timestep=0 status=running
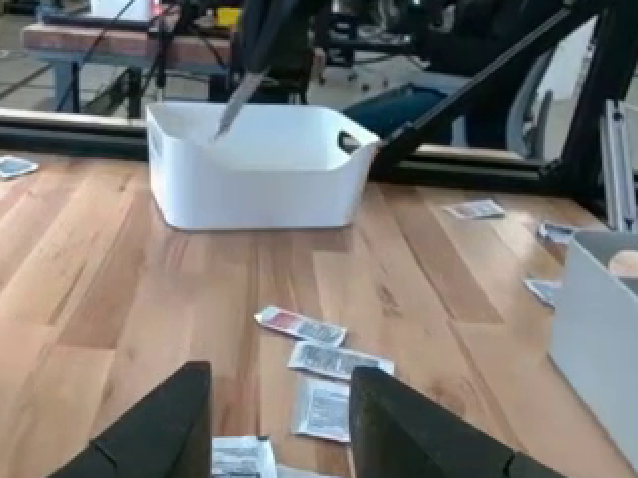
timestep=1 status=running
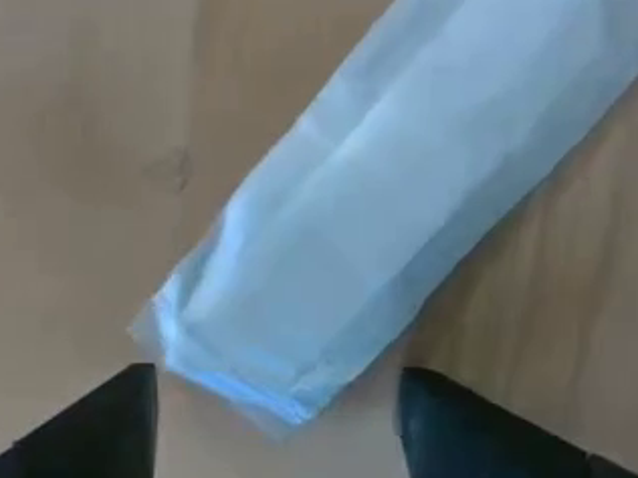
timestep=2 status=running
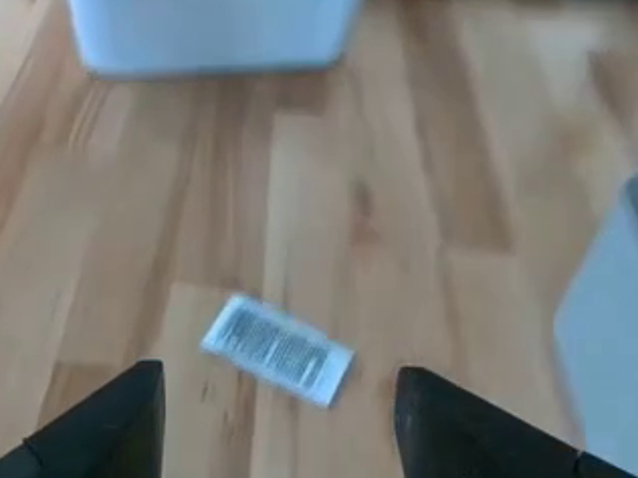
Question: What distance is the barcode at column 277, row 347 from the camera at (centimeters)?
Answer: 29 centimeters.

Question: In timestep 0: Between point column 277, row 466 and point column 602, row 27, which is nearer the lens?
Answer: Point column 277, row 466.

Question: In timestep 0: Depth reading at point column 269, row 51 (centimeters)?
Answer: 40 centimeters.

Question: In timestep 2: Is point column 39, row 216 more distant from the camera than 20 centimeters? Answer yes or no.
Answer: Yes.

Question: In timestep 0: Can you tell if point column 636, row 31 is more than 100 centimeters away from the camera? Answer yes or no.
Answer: No.

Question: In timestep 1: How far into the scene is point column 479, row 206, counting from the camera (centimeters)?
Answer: 10 centimeters.

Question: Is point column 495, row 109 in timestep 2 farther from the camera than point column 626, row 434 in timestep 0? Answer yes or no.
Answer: Yes.

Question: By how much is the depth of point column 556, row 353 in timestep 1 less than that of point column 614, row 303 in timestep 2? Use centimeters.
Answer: 16 centimeters.

